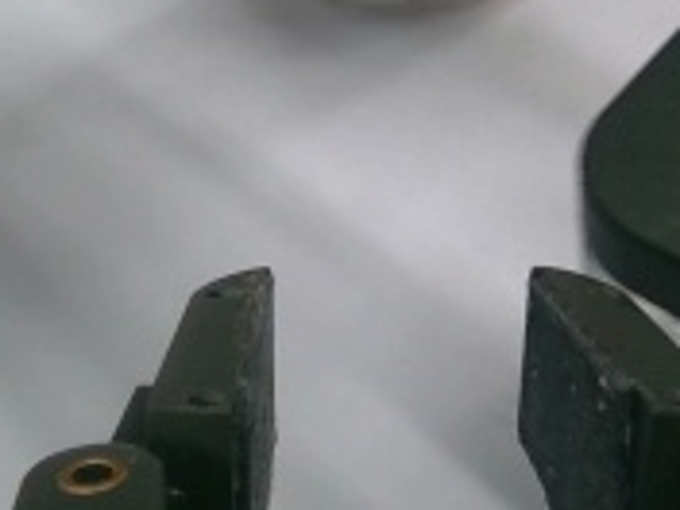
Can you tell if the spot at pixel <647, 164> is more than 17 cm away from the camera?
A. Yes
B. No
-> B
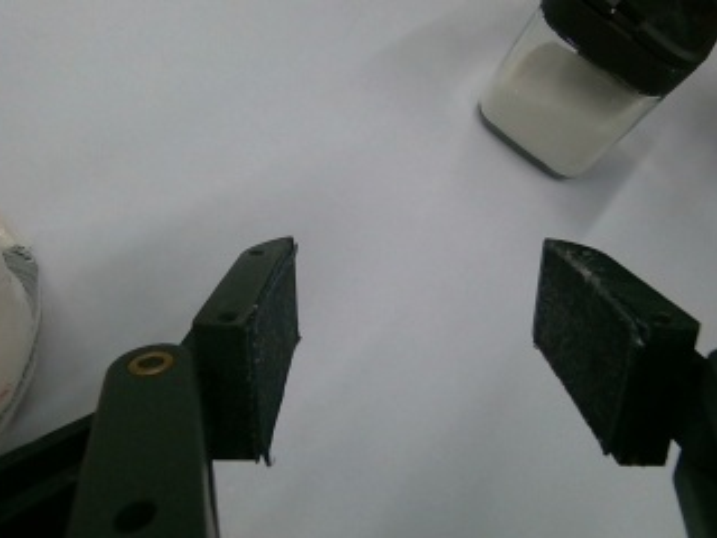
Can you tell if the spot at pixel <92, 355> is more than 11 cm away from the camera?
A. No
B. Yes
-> B
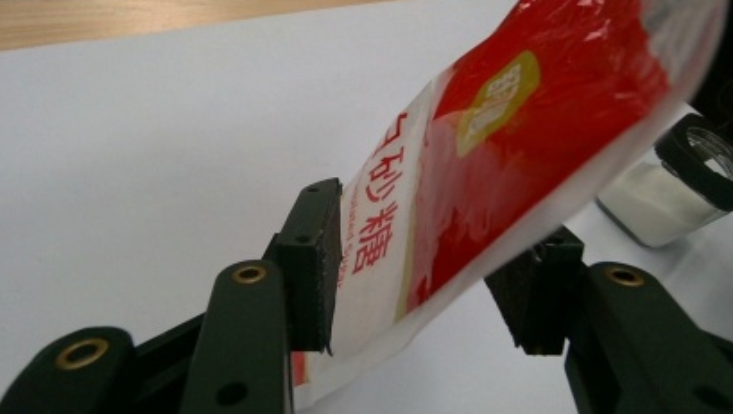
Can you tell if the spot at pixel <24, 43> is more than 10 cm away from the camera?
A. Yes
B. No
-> A
